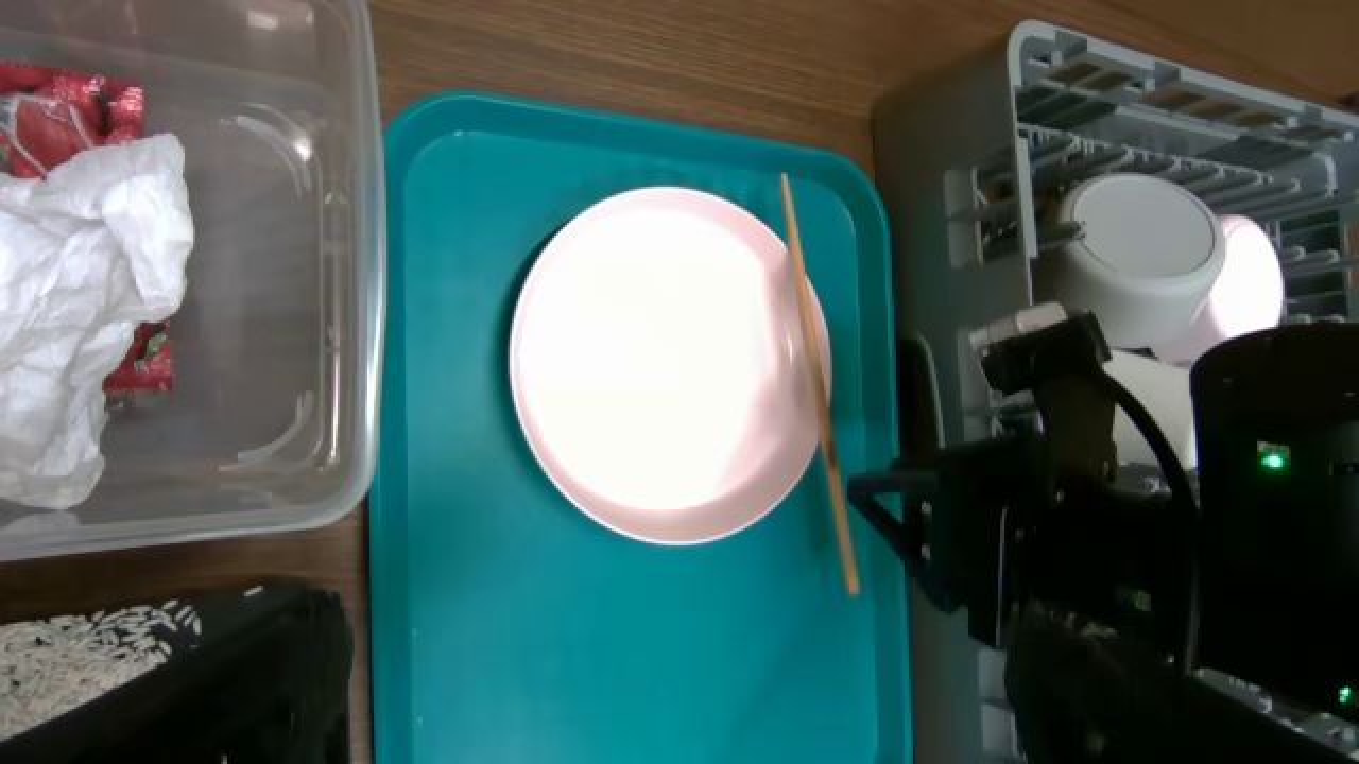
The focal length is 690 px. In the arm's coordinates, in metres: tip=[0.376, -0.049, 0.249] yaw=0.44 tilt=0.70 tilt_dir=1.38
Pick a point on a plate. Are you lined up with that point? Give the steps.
Plate: pixel (659, 378)
Where the gripper would land if lowered vertically: (434, 497)
Error right in the picture ~ 0.113 m
Error up in the picture ~ 0.061 m
Picture right, in the arm's axes = (cos(yaw), sin(yaw)) = (cos(0.44), sin(0.44)) = (0.905, 0.426)
Picture up, in the arm's axes = (-sin(yaw), cos(yaw)) = (-0.426, 0.905)
Move = error right * picture right + error up * picture up = 0.113 * (0.905, 0.426) + 0.061 * (-0.426, 0.905) = (0.076, 0.103) m
Target = tip + move = (0.376, -0.049) + (0.076, 0.103) = (0.452, 0.054) m
Distance to move = sqrt(0.076**2 + 0.103**2) = 0.128 m
Lined up (within 0.02 m)? 0.128 >= 0.02, so no
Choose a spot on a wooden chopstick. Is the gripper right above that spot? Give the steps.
Wooden chopstick: pixel (790, 213)
Where the gripper would land if lowered vertically: (434, 497)
Error right in the picture ~ 0.194 m
Error up in the picture ~ 0.164 m
Picture right, in the arm's axes = (cos(yaw), sin(yaw)) = (cos(0.44), sin(0.44)) = (0.905, 0.426)
Picture up, in the arm's axes = (-sin(yaw), cos(yaw)) = (-0.426, 0.905)
Move = error right * picture right + error up * picture up = 0.194 * (0.905, 0.426) + 0.164 * (-0.426, 0.905) = (0.106, 0.231) m
Target = tip + move = (0.376, -0.049) + (0.106, 0.231) = (0.482, 0.182) m
Distance to move = sqrt(0.106**2 + 0.231**2) = 0.254 m
Lined up (within 0.02 m)? 0.254 >= 0.02, so no
